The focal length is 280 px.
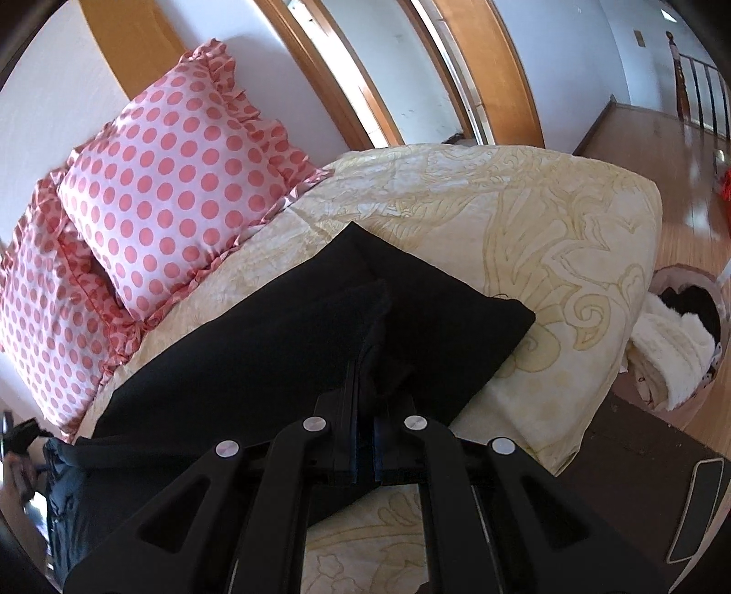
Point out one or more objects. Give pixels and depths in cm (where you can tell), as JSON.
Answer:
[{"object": "cream bedspread", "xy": [526, 238], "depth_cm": 14.1}, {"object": "dark rug", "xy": [640, 457]}]

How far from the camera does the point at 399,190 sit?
0.258 meters

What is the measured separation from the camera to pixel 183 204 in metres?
0.345

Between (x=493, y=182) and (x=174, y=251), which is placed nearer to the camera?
(x=493, y=182)

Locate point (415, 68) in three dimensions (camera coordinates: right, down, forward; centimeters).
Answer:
(45.6, -205.2, 188.0)

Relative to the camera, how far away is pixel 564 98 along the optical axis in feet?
3.454

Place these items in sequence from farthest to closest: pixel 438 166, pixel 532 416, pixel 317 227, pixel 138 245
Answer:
pixel 138 245
pixel 317 227
pixel 438 166
pixel 532 416

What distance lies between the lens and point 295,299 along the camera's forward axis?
0.561 feet

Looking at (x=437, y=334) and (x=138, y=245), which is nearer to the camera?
(x=437, y=334)

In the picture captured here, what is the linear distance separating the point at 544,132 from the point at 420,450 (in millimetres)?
1588

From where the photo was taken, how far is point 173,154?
0.321 meters

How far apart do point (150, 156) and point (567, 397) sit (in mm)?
533

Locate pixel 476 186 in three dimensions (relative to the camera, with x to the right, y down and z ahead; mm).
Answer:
(91, -90, 203)

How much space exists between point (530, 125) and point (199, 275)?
1484 millimetres

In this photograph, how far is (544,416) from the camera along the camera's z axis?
0.080 meters

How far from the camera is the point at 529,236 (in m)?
0.141

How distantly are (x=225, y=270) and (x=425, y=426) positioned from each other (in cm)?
35.4

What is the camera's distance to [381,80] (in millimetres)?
1824
